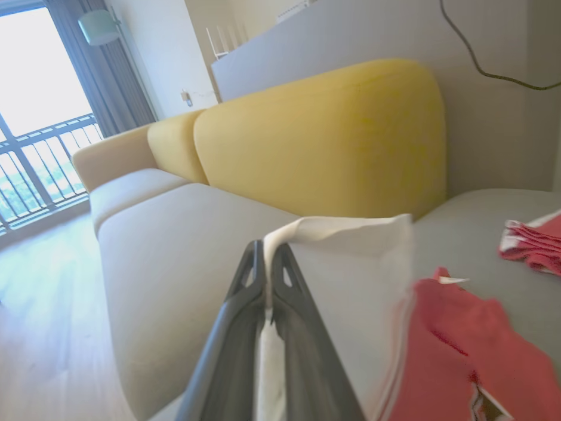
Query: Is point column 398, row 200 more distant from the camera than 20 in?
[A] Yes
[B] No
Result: [A] Yes
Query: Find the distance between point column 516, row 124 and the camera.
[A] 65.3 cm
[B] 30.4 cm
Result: [A] 65.3 cm
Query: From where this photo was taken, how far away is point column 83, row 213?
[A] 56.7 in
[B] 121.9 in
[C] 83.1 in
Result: [B] 121.9 in
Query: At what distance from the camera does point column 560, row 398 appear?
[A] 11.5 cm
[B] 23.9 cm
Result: [B] 23.9 cm
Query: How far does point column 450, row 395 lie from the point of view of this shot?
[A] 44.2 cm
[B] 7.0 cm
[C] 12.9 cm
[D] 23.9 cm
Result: [D] 23.9 cm
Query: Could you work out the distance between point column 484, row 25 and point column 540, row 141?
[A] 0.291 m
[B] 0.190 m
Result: [A] 0.291 m
